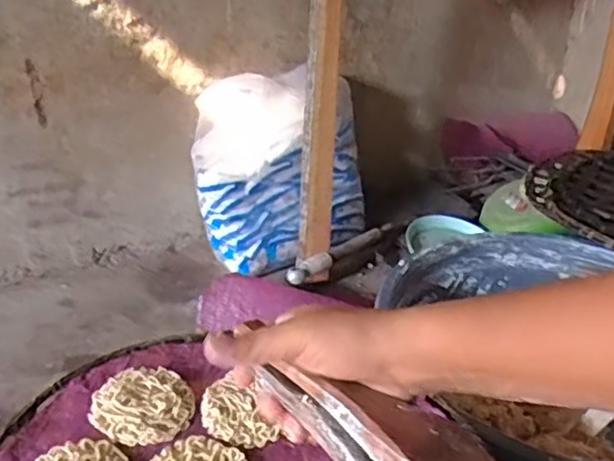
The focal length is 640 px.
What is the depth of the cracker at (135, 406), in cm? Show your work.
Edges: (90, 406), (195, 406)
Physical span ≈ 8.6 cm
Span in pixels = 195 - 90 = 105 px
Depth = focal length · physical span / span in pixels = 640 · 8.6 / 105 = 52.4 cm
